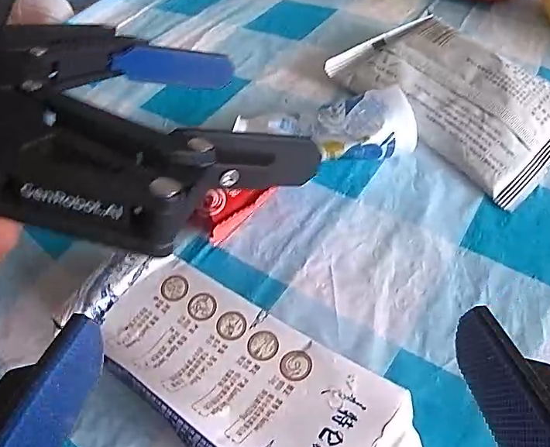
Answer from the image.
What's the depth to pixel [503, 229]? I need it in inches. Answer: about 8.2 inches
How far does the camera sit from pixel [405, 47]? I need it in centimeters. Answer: about 27.3 centimeters
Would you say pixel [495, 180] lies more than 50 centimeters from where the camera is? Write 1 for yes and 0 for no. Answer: 0
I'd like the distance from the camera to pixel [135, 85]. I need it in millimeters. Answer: about 330 millimeters
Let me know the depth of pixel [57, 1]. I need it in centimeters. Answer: about 45.9 centimeters
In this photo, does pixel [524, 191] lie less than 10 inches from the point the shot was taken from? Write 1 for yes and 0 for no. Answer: 1
